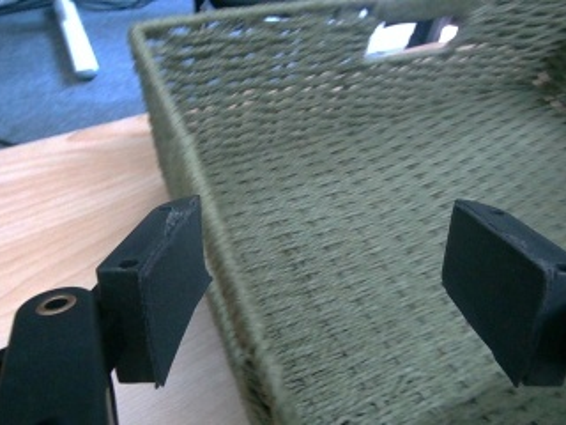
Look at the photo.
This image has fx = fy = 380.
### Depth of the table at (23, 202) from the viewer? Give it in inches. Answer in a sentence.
That's 10.3 inches.

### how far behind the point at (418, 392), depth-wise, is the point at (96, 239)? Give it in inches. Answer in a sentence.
My estimate is 1.8 inches.

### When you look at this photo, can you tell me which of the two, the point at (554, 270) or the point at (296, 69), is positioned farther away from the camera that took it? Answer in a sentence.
The point at (296, 69) is more distant.

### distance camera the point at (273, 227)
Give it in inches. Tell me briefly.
Estimated at 10.2 inches.

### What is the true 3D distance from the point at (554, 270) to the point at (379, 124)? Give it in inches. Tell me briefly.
About 10.9 inches apart.

